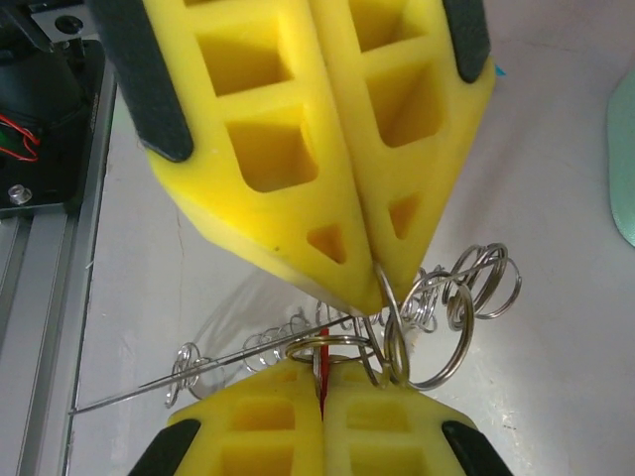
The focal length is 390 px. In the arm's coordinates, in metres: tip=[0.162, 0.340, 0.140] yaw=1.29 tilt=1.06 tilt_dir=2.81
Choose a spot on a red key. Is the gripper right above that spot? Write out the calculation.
Red key: at (323, 369)
Where the gripper would land: (321, 377)
Error right in the image ≈ -0.002 m
Error up in the image ≈ -0.002 m
Image right, in the arm's axes = (cos(yaw), sin(yaw)) = (cos(1.29), sin(1.29)) = (0.277, 0.961)
Image up, in the arm's axes = (-sin(yaw), cos(yaw)) = (-0.961, 0.277)
Move = error right × image right + error up × image up = -0.002 × (0.277, 0.961) + (-0.002) × (-0.961, 0.277) = (0.001, -0.002) m
New position = tip + move = (0.162, 0.340) + (0.001, -0.002) = (0.163, 0.338) m
Distance to move = √(0.001² + (-0.002)²) = 0.002 m
Lined up (within 0.02 m)? 0.002 < 0.02, so yes
